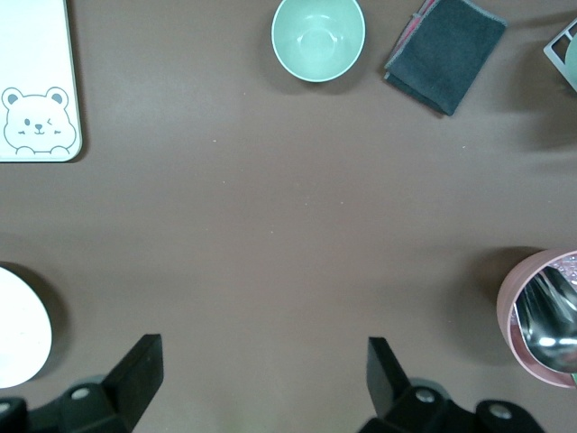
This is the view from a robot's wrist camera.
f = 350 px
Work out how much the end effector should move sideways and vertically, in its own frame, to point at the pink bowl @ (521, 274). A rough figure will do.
right 33 centimeters, down 5 centimeters
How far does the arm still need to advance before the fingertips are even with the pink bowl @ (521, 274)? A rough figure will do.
about 30 centimeters
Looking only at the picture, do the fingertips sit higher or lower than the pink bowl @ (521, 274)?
lower
